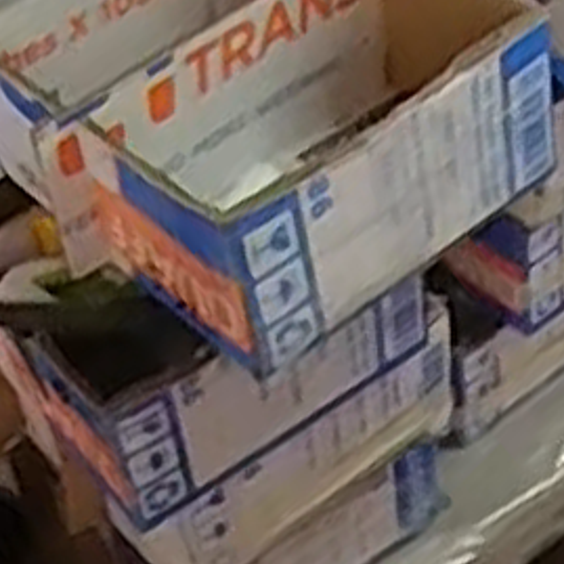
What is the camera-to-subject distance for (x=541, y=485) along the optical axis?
0.774 metres

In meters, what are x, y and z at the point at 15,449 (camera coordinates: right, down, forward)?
(-0.141, 0.089, 0.779)

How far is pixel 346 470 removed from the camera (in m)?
0.662

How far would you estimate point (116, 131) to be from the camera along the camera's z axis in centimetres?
52.4

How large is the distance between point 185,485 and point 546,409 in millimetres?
300

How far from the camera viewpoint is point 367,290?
0.516 meters

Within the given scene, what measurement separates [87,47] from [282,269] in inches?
6.76

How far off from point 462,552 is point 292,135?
268mm

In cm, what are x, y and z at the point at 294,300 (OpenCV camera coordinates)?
(0.4, 0.6, 49.3)

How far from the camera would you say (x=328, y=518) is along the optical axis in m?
0.681

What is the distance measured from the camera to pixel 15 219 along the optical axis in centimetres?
60.8

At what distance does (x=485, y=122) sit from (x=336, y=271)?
77 mm

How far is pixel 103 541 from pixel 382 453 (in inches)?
5.36

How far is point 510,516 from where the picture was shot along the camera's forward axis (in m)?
0.764

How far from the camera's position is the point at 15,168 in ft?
1.962

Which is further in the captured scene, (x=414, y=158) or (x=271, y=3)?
(x=271, y=3)

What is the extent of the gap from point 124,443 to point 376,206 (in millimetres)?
130

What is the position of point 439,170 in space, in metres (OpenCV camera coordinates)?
(0.055, -0.039, 0.511)

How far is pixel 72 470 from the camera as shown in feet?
2.166
